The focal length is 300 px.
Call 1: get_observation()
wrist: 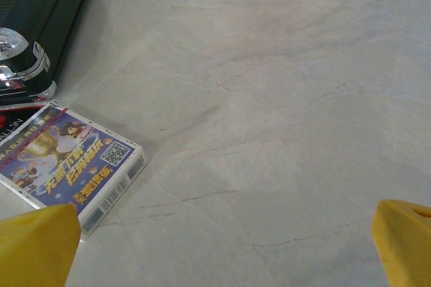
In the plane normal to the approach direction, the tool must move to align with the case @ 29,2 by 14.8 cm to the left and 4.6 cm up.
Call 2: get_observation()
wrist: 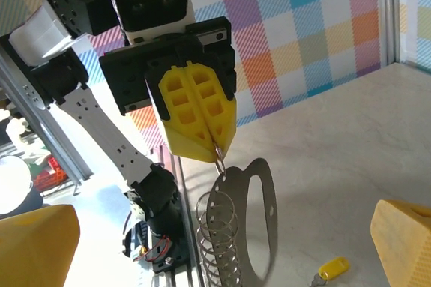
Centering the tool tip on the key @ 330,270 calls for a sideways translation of 16.4 cm to the right.
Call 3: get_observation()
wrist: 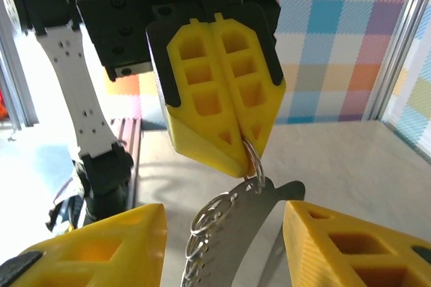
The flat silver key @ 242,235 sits 4.0 cm from the gripper's fingertips.
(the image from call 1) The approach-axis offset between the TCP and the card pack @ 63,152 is 8.5 cm.
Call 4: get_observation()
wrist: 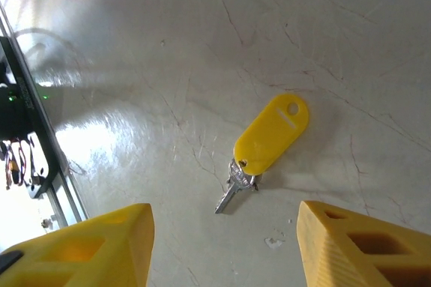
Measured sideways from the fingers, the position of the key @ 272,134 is 2.4 cm to the right.
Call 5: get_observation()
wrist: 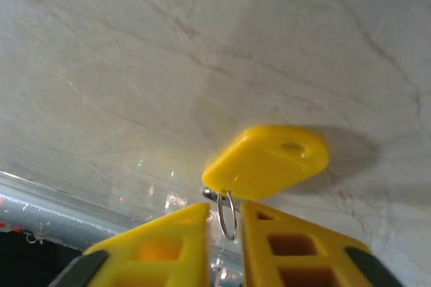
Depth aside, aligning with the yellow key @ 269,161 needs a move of 1.1 cm to the right and 2.8 cm up.
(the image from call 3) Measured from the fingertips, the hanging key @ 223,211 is 2.6 cm away.
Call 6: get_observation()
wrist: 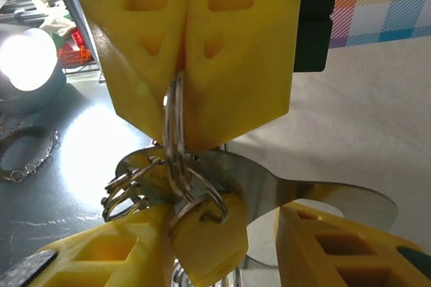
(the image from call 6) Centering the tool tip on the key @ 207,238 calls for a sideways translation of 0.5 cm to the left.
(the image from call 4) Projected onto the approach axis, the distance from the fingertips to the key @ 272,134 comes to 5.7 cm.
